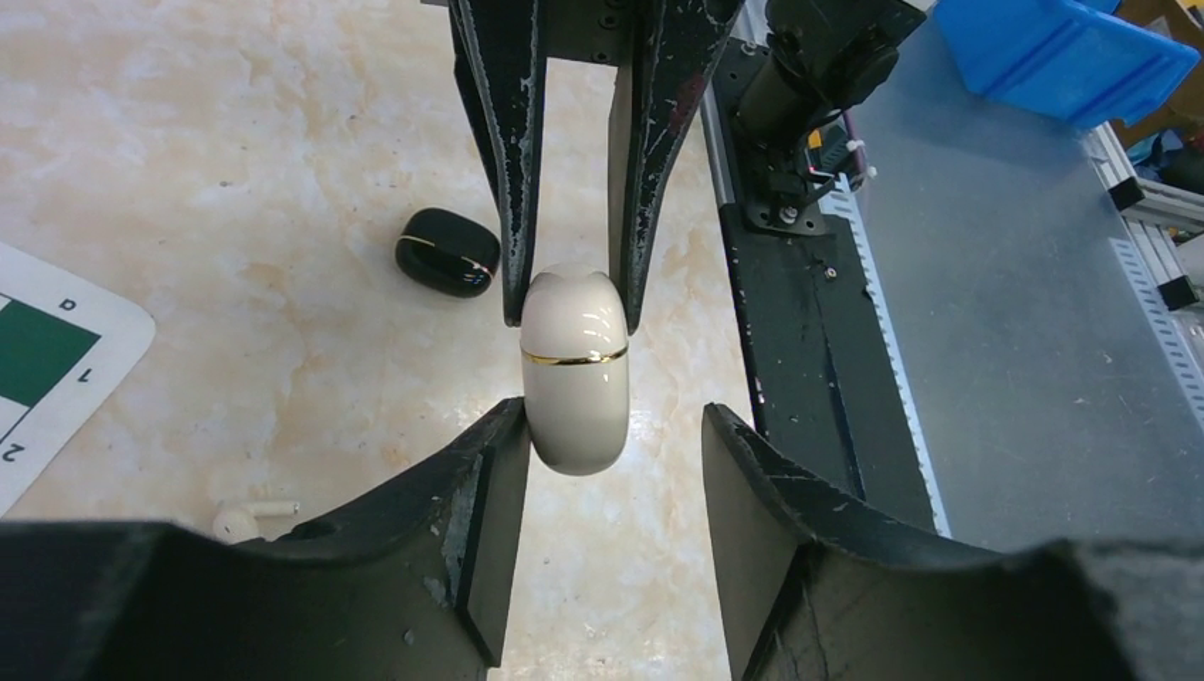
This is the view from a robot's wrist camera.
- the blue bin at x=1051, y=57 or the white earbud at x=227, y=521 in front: the white earbud
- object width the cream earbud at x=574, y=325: 2.1cm
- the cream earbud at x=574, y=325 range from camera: 12.0cm
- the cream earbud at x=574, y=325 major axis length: 4.5cm
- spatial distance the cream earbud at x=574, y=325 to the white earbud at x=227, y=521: 20.9cm
